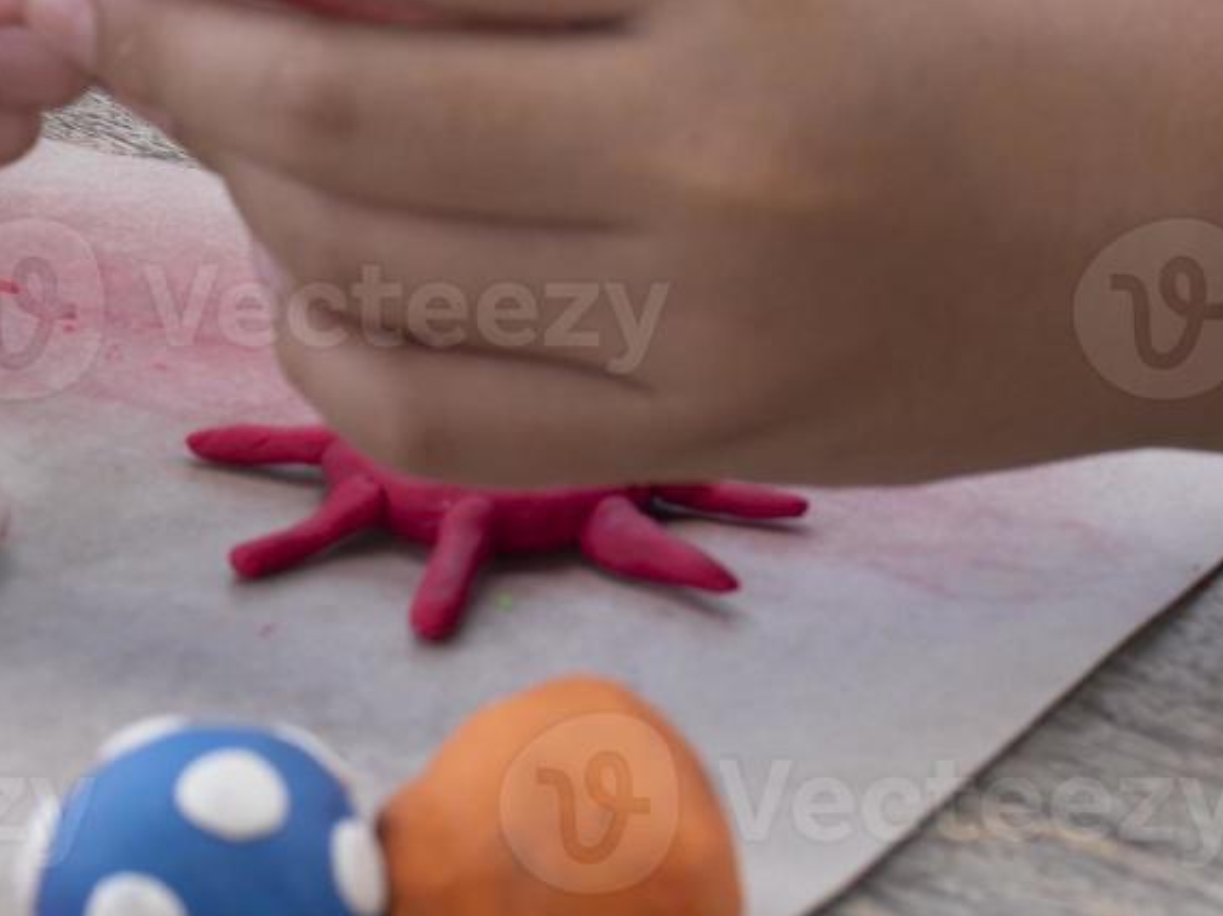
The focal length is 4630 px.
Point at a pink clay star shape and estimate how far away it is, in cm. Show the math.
Location: (480, 517)
Endpoints: (189, 441), (791, 517)
Apparent size = √((791 − 189)² + (517 − 441)²) = 607 px
True size ≈ 7.1 cm
Distance from the camera = focal length × true size ÷ apparent size = 4630 × 7.1 ÷ 607 = 54.2 cm
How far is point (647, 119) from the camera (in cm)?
50.2
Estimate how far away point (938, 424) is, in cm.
52.0
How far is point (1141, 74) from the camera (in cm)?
51.8
